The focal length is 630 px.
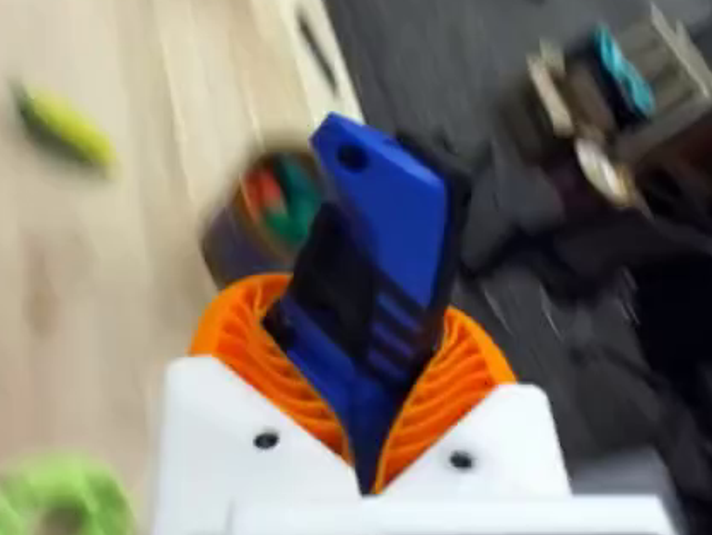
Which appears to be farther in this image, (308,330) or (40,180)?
(40,180)

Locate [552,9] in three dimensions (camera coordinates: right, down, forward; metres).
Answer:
(1.618, -2.127, 5.086)

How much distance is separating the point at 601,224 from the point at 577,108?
1947 mm

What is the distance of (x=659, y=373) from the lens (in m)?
2.611

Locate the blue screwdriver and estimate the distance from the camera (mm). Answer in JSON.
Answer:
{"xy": [371, 294], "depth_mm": 171}

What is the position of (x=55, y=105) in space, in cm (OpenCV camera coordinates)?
(-24.8, -13.5, 52.1)

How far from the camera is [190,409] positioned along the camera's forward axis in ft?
0.471

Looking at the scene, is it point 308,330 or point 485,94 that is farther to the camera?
point 485,94

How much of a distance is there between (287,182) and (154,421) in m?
0.228

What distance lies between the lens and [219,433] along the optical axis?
13.7 cm

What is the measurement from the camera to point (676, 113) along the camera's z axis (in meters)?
3.189

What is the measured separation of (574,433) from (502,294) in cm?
55.7

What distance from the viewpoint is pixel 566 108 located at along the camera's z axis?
3171 millimetres

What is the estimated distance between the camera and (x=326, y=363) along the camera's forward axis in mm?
176

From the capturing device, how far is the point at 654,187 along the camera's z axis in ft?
10.173

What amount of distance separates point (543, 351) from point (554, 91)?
1529mm

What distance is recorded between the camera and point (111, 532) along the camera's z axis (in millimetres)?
395

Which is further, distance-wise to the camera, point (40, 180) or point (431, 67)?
point (431, 67)
